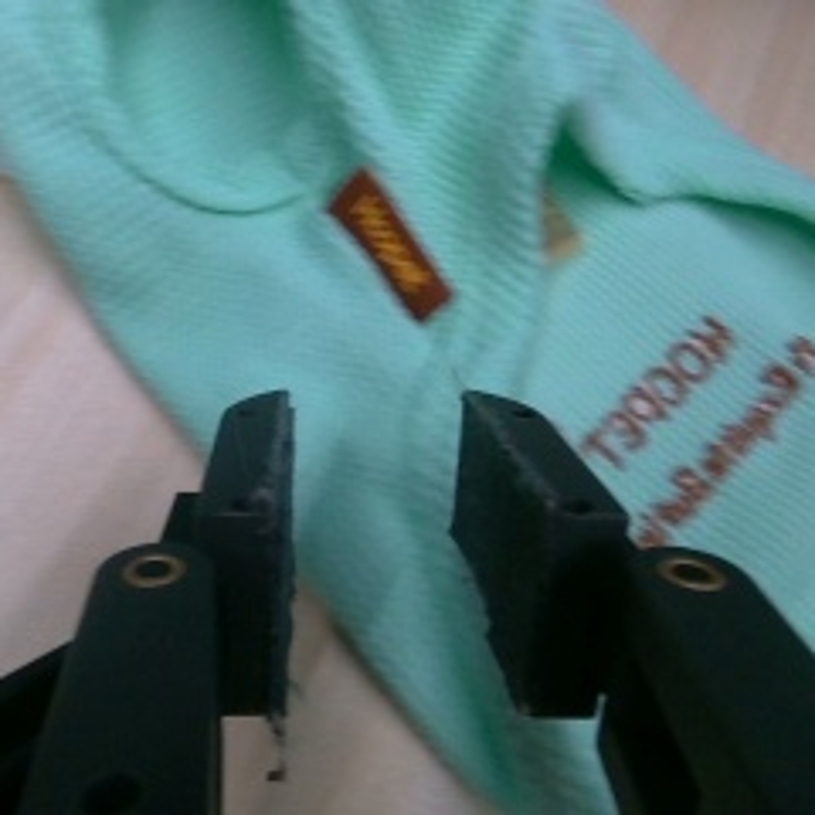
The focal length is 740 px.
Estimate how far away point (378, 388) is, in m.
0.130
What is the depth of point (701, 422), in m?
0.143
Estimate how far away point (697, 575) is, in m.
0.072
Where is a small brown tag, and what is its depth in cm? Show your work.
Location: (365, 212)
Edge pixels: (347, 188), (439, 306)
Size in pixels = sqrt((439 - 347)**2 + (306 - 188)**2) = 150 px
Physical size ~ 3.0 cm
Depth = focal length * physical size / size in pixels = 740 * 3.0 / 150 = 14.8 cm
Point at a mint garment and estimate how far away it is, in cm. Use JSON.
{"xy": [769, 368], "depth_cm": 14.9}
